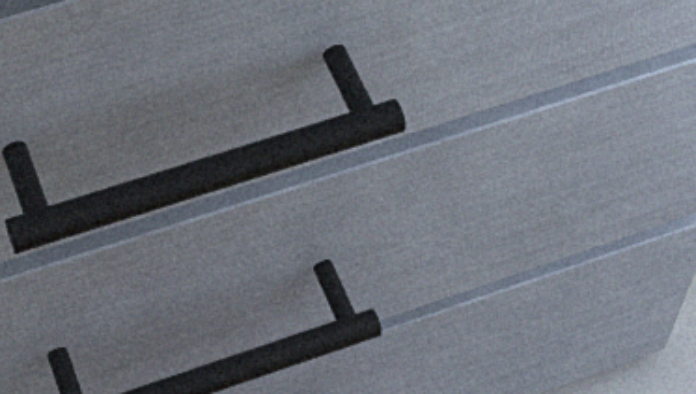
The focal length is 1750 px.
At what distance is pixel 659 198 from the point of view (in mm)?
746

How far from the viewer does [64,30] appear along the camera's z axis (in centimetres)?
50.1

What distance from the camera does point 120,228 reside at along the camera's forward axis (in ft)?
2.005

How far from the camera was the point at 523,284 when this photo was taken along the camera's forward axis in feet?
2.508

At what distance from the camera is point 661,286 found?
82.4cm

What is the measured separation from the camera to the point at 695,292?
920mm

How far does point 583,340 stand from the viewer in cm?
84.1

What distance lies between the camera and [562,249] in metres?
0.750
